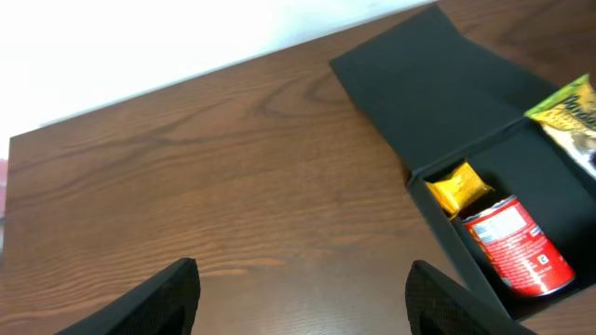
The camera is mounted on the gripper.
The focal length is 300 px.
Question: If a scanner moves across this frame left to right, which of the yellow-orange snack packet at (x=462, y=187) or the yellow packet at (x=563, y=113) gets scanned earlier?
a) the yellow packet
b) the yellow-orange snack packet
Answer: b

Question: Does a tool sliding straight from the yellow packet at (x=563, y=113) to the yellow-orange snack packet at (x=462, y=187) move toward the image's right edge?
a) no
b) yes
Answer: a

